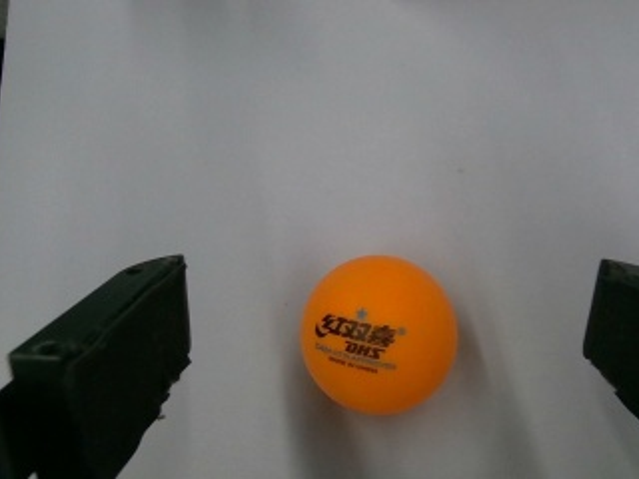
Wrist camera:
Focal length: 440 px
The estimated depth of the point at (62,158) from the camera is 173 millimetres.
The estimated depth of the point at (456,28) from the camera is 171 millimetres.
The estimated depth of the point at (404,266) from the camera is 108 millimetres.
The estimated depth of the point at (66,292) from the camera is 153 millimetres.
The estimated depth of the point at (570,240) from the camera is 135 millimetres.
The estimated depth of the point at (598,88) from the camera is 153 millimetres.
